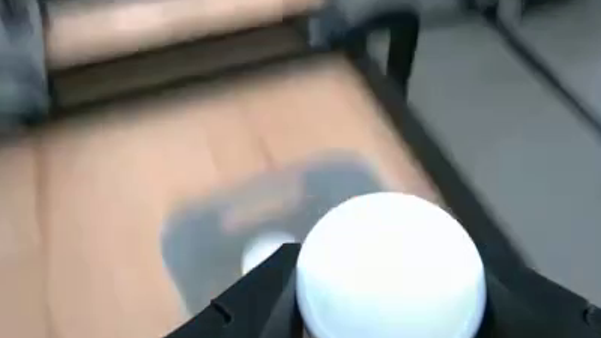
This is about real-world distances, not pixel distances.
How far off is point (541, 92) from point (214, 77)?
1712 mm

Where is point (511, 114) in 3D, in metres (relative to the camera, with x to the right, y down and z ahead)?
(0.796, -0.203, 1.759)

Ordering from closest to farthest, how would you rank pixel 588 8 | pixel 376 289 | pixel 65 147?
1. pixel 376 289
2. pixel 65 147
3. pixel 588 8

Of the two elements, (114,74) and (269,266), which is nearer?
(269,266)

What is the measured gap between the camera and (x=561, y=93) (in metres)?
1.829

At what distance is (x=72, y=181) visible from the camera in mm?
427

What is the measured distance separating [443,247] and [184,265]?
237 mm

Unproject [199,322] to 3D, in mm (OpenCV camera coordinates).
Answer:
(-14, 22, 68)

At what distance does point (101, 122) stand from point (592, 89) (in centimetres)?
196.6

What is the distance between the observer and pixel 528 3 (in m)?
2.251

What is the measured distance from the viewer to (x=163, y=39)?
0.546 meters

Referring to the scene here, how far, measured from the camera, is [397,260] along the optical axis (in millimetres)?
84

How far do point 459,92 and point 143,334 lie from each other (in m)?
1.732

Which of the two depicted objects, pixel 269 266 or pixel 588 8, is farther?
pixel 588 8

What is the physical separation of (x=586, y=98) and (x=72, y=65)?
189.6cm

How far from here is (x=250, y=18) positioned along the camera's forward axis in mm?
578

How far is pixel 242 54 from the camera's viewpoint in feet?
1.729

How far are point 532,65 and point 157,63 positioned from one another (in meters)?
1.842

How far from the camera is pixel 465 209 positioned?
37.7 centimetres

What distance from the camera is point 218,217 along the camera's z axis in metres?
0.330

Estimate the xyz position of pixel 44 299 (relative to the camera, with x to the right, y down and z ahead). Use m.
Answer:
(-0.186, 0.095, 0.354)

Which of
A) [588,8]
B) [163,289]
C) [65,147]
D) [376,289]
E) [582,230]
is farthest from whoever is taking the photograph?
[588,8]

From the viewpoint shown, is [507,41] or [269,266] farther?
[507,41]
